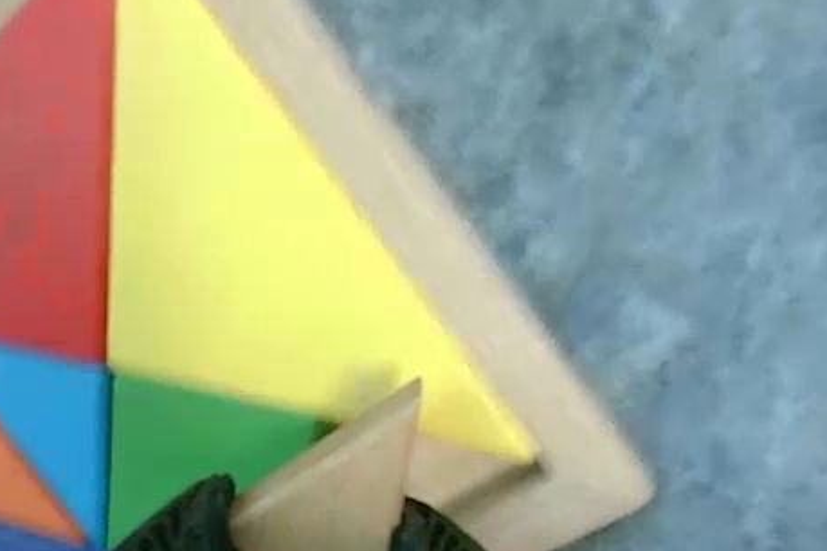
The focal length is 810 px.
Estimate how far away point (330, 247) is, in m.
0.116
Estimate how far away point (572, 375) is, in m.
0.115
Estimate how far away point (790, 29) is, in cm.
10.0
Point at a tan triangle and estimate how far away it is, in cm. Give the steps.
Pixel: (330, 494)
Endpoints: (237, 498), (391, 529)
Span in the image = √((391 − 237)² + (529 − 498)²) = 157 px
Real span ≈ 2.2 cm
Distance from the camera = focal length × real span / span in the image = 810 × 2.2 / 157 = 11.4 cm
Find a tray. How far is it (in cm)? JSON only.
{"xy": [570, 472], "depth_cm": 11.5}
